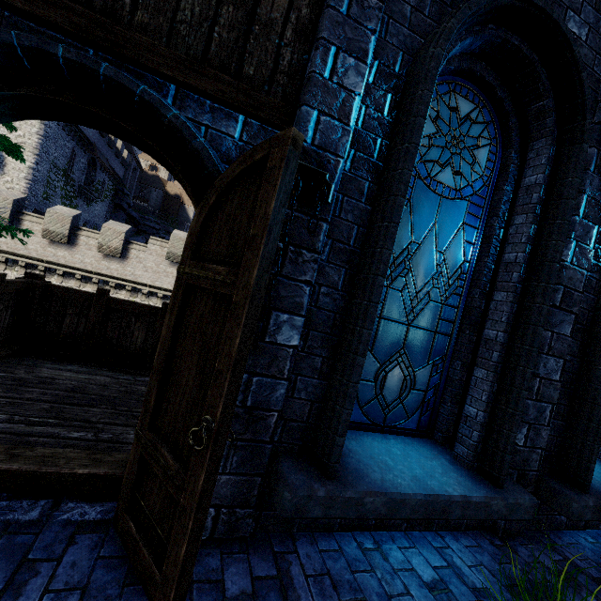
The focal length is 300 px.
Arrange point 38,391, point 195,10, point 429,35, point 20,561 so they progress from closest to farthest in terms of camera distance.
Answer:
point 20,561 → point 195,10 → point 429,35 → point 38,391

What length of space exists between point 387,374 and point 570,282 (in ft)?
7.02

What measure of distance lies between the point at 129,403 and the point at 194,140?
339cm

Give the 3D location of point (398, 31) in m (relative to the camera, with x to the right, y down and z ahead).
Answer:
(0.78, -2.13, 2.38)

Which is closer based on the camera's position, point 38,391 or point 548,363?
point 548,363

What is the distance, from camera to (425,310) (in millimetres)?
3150

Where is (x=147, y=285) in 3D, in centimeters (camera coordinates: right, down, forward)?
(-1052, -100, 2072)

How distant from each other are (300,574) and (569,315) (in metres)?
3.48

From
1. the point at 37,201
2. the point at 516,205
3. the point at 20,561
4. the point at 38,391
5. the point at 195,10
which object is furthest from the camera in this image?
the point at 37,201

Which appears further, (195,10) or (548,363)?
(548,363)

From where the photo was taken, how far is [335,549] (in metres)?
2.35

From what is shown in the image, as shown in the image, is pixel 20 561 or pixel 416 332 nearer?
pixel 20 561

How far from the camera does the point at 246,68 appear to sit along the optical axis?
2117mm

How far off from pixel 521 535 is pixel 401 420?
177 centimetres

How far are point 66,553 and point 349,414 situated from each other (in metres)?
1.93

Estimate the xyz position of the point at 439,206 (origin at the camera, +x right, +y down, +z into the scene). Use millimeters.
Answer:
(1443, -977, 3109)

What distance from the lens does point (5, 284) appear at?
158 inches

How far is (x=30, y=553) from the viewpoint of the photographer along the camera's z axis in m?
1.75

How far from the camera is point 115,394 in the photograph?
4008 mm

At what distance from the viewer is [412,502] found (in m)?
2.29

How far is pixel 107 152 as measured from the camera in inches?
1387

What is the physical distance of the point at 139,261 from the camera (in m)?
20.5

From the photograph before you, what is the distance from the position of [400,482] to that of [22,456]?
2.99 m
